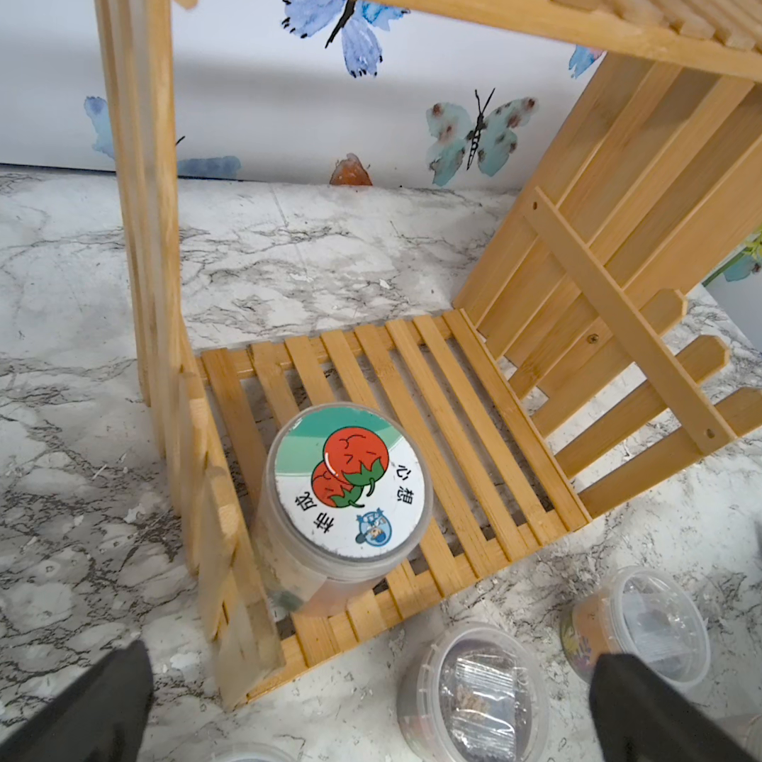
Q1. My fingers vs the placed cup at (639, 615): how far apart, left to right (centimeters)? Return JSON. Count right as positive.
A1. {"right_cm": 16.9}

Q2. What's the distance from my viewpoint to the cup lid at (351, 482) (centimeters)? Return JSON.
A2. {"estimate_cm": 22.6}

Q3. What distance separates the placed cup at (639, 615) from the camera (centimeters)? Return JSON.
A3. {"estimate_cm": 29.8}

